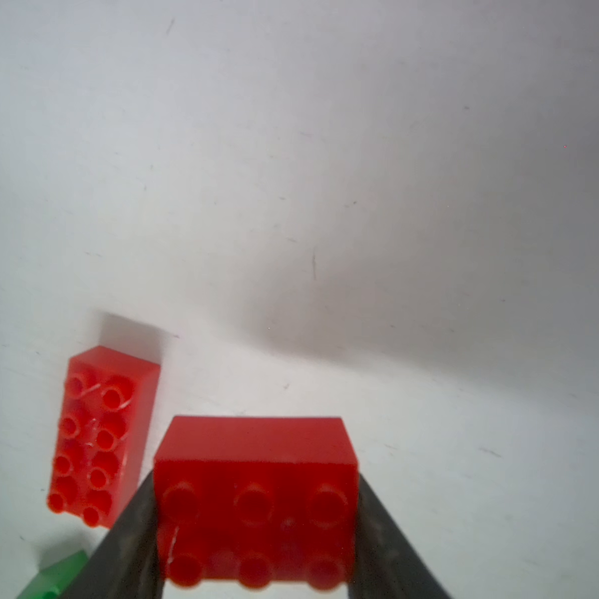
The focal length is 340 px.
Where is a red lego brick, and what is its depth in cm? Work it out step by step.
Location: (254, 481)
Opposite edges: (158, 502), (356, 504)
Span in pixels = sqrt((356 - 158)^2 + (504 - 502)^2) = 198 px
True span: about 4.2 cm
Distance = focal length * true span / span in pixels = 340 * 4.2 / 198 = 7.2 cm
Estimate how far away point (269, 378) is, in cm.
14.0
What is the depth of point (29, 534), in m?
0.168
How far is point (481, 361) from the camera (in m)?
0.127
